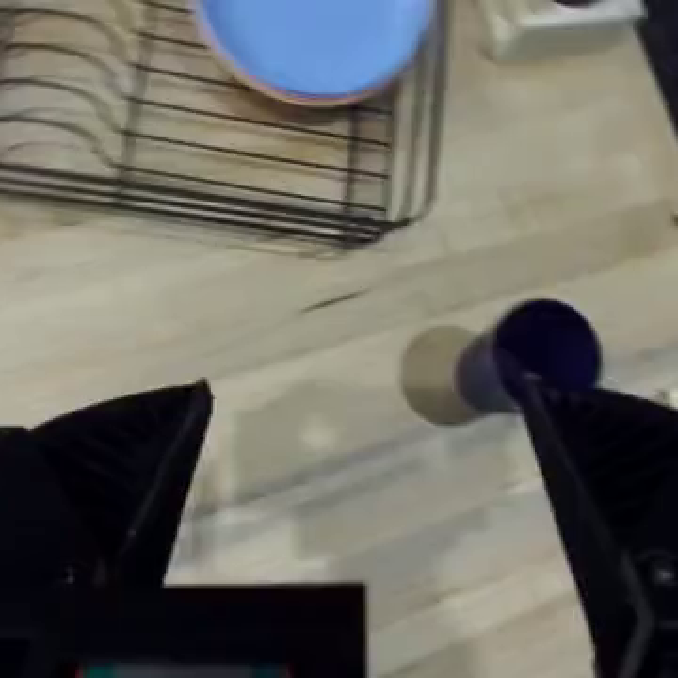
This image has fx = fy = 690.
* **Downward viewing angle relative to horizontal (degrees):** 76
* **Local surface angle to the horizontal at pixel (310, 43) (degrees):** 3
